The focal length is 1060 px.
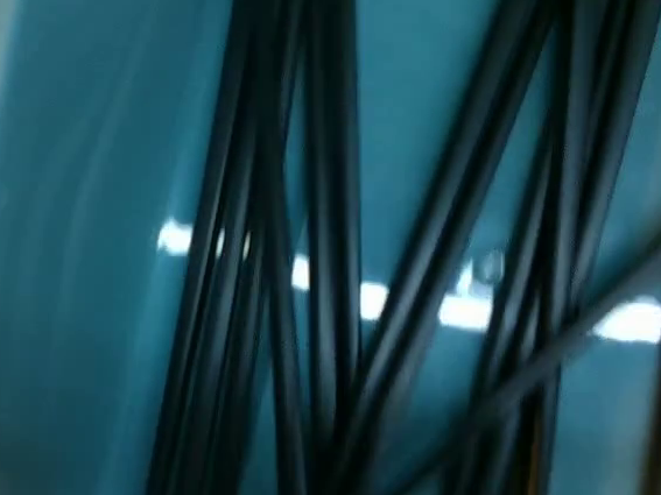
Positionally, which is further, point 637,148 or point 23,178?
point 637,148

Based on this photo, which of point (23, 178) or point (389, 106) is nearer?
point (23, 178)

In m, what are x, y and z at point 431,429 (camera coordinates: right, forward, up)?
(0.023, 0.241, -0.041)

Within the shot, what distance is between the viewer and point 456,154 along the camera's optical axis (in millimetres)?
246

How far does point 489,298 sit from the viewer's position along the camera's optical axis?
0.246m

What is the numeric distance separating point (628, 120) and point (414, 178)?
0.047 m

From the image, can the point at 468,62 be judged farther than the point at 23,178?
Yes

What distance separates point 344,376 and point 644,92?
3.62 inches

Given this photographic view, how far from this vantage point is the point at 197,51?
24.9cm

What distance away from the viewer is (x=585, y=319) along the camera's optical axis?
0.240m

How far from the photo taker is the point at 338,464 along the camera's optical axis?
0.236 meters

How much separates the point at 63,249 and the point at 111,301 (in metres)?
0.029

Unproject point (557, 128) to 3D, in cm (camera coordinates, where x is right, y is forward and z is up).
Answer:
(5.0, 24.7, 2.6)

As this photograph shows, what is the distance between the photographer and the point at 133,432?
246 mm

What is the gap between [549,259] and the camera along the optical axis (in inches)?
9.58

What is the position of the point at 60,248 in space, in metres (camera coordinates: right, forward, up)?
(-0.052, 0.201, 0.000)

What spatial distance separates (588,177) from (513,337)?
3.9 cm

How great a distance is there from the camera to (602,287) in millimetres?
246

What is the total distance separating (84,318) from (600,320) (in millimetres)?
112

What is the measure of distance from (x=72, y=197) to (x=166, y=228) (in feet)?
0.161

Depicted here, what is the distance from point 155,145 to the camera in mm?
238
